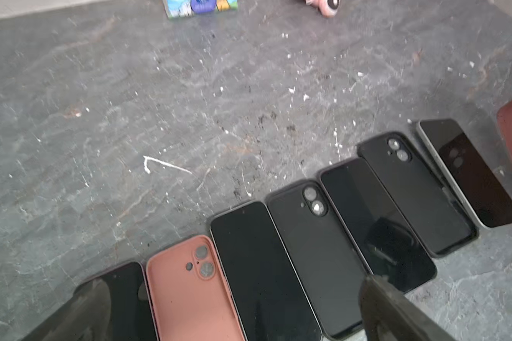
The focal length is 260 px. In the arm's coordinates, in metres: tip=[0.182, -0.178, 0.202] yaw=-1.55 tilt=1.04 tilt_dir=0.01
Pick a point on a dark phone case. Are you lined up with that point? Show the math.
Dark phone case: at (428, 205)
Spot straight below the gripper: (229, 316)
Offset right in the picture ~ 0.249 m
Offset up in the picture ~ 0.108 m
Picture right, in the arm's axes = (cos(yaw), sin(yaw)) = (cos(-1.55), sin(-1.55)) = (0.021, -1.000)
Picture up, in the arm's axes = (-sin(yaw), cos(yaw)) = (1.000, 0.021)
Move = offset right * picture right + offset up * picture up = 0.249 * (0.021, -1.000) + 0.108 * (1.000, 0.021) = (0.113, -0.247) m
New position = tip + move = (0.182, -0.178) + (0.113, -0.247) = (0.295, -0.425) m
Length of the move = sqrt(0.113**2 + (-0.247)**2) = 0.272 m
Lined up (within 0.02 m)? 0.272 >= 0.02, so no
